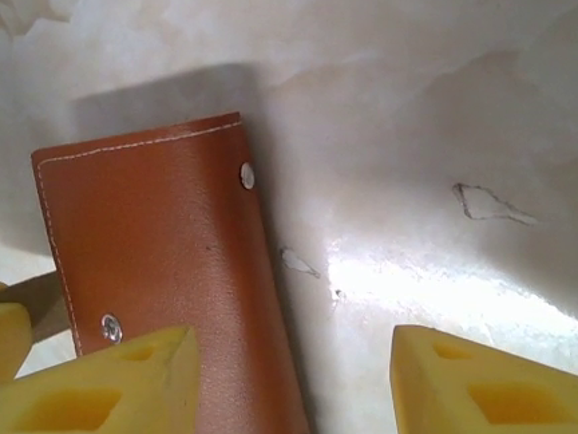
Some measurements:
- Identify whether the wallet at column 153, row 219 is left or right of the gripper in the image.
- left
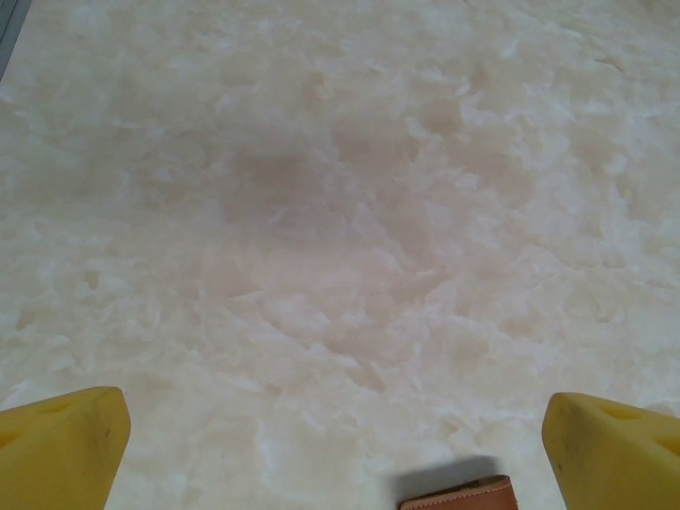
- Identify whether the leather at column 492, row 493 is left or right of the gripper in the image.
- right
